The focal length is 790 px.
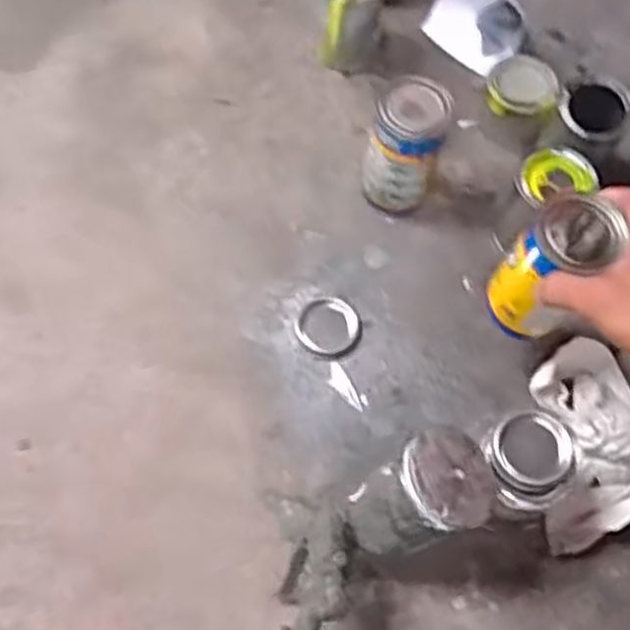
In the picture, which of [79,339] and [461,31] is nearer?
[79,339]

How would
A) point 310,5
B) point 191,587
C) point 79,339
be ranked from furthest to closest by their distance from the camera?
point 310,5 > point 79,339 > point 191,587

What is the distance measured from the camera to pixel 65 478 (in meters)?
0.71

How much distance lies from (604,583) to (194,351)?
1.397ft

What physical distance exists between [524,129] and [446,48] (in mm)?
159

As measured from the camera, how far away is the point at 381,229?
0.83m

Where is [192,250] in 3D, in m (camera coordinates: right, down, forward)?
(-0.125, -0.066, 0.812)

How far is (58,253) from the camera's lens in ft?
2.68

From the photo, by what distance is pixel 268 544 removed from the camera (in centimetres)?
69.0

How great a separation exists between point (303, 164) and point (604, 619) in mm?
533

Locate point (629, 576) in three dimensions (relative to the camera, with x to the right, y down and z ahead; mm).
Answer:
(272, 226, 677)

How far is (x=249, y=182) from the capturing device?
2.790ft

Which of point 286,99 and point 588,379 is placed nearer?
point 588,379

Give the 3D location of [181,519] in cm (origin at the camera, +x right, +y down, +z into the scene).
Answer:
(-11.7, 18.0, 69.6)

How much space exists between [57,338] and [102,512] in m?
0.18

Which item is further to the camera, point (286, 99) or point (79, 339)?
point (286, 99)

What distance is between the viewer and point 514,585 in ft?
2.21

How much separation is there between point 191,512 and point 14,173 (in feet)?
1.38

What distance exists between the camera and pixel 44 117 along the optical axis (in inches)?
34.76

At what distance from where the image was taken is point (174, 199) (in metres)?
0.84

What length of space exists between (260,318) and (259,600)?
26.4 cm

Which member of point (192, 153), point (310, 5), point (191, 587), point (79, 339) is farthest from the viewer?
point (310, 5)

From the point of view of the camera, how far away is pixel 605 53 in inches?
37.28
